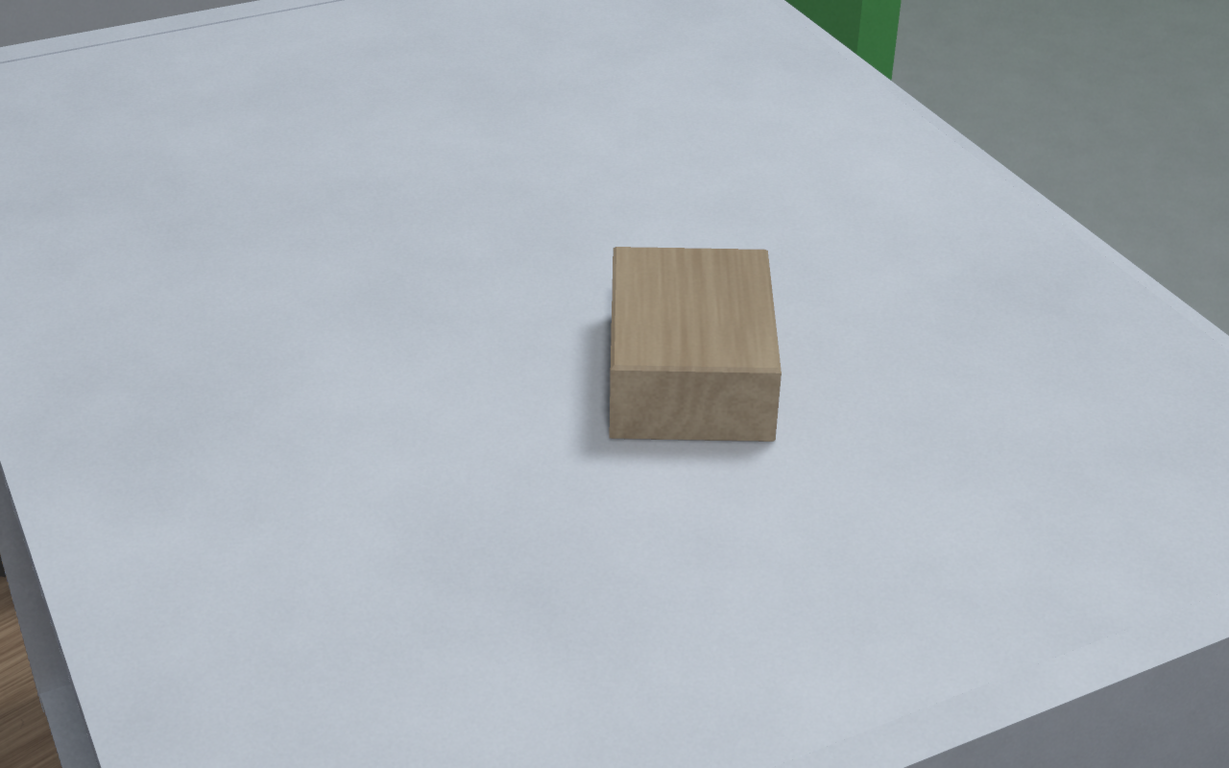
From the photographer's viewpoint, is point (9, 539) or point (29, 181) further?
point (9, 539)

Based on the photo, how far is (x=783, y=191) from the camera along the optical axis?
17.02 inches

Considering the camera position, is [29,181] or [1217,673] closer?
[1217,673]

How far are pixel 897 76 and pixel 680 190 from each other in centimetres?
229.1

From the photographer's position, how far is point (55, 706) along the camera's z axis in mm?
609

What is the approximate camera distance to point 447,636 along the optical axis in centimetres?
30.7

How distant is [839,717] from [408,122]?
0.744 feet

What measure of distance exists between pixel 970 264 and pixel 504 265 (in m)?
0.109

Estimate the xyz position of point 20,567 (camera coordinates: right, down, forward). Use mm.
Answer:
(-198, 61, 579)

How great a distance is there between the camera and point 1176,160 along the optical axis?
2.449 meters

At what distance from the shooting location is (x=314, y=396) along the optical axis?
36.3 centimetres

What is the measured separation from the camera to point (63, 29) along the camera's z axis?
971 millimetres

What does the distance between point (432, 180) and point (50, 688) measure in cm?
28.5

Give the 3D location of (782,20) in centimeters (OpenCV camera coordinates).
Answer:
(4.9, -10.7, 51.1)

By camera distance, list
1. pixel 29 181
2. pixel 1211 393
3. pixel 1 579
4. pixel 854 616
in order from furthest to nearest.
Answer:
pixel 1 579 → pixel 29 181 → pixel 1211 393 → pixel 854 616

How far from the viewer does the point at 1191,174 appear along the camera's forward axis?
7.938 feet

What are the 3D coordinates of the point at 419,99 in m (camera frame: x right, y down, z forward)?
(-0.053, -0.077, 0.469)

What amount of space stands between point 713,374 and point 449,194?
0.115m

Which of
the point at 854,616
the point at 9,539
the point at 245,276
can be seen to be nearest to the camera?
the point at 854,616

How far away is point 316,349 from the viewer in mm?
376

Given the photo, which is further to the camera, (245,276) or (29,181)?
(29,181)

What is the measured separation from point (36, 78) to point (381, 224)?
12.6 cm

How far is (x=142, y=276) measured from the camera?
1.306 ft
